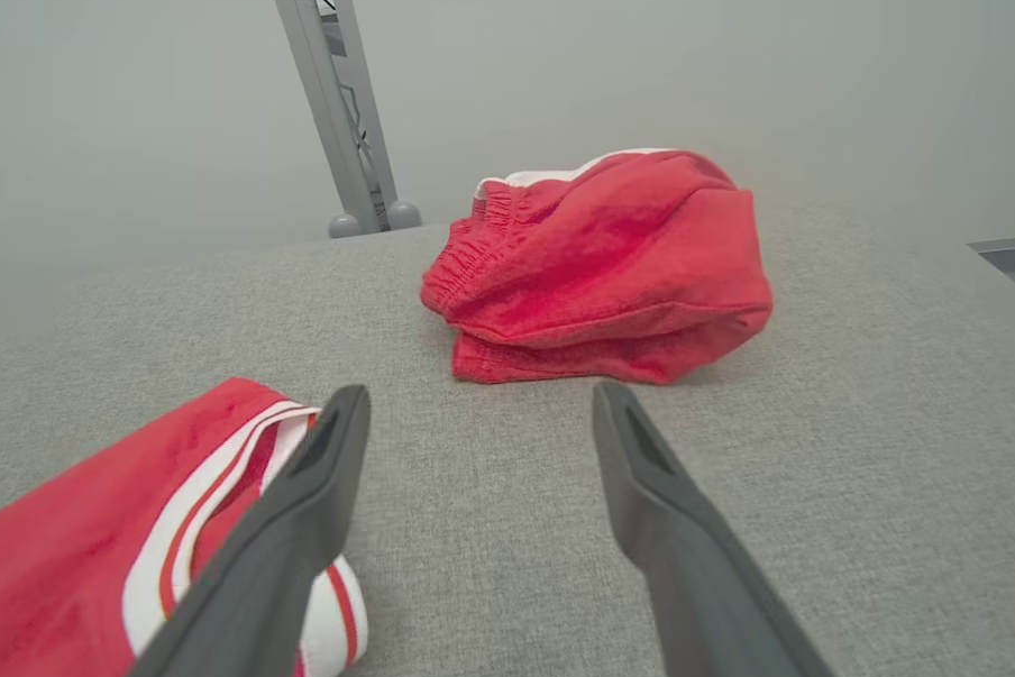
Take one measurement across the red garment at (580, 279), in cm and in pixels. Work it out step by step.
True size ≈ 13.1 cm
Endpoints: (431, 309), (757, 244)
Size in the image = sqrt((757 - 431)^2 + (309 - 244)^2) = 332 px
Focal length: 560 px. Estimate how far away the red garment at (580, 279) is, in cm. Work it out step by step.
Distance = focal length * true size / size in the image = 560 * 13.1 / 332 = 22.1 cm
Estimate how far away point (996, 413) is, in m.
0.212
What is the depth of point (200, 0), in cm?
50.8
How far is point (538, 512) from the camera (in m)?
0.196
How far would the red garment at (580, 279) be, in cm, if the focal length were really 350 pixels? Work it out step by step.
Distance = focal length * true size / size in the image = 350 * 13.1 / 332 = 13.8 cm
